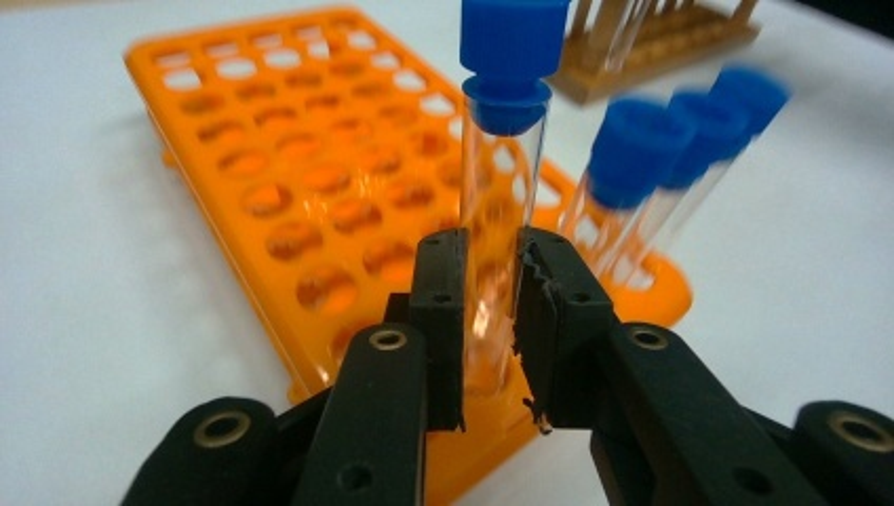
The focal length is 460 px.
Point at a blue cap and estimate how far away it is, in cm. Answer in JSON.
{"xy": [644, 138], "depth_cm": 8.1}
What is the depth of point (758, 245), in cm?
24.5
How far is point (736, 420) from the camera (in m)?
0.055
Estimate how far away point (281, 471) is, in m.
0.063
